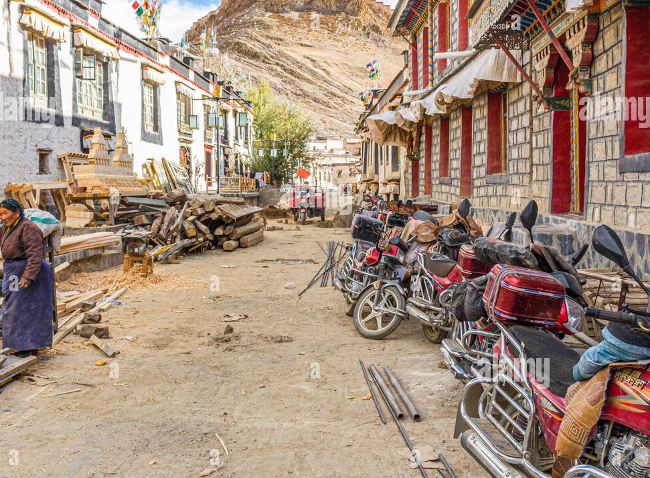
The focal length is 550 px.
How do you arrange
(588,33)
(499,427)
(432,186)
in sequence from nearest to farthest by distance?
(499,427)
(588,33)
(432,186)

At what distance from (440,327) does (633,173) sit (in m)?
2.82

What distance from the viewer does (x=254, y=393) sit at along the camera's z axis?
16.8 feet

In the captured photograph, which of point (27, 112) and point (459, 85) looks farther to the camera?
point (27, 112)

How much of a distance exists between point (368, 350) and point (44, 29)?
15149 mm

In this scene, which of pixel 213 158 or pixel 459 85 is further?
pixel 213 158

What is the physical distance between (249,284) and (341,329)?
158 inches

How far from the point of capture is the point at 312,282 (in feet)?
33.7

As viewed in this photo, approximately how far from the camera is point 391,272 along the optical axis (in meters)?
7.32

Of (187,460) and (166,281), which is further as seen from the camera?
(166,281)

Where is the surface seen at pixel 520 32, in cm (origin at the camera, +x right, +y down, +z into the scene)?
(334, -354, 936)

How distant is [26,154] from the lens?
628 inches

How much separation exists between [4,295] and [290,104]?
5323cm

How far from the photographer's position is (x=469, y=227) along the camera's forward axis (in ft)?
24.6

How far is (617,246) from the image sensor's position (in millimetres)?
2171

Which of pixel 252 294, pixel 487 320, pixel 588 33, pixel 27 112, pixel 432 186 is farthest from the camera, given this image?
pixel 432 186

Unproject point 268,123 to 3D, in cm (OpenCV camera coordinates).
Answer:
(-492, -1007, 4748)

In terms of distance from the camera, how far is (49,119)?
671 inches

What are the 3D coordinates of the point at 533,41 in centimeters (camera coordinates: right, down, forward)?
(355, -336, 933)

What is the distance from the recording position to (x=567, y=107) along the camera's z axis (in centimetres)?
861

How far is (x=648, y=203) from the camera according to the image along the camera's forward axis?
5.96 m

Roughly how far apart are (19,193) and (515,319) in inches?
482

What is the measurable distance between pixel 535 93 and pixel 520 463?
7.60 meters
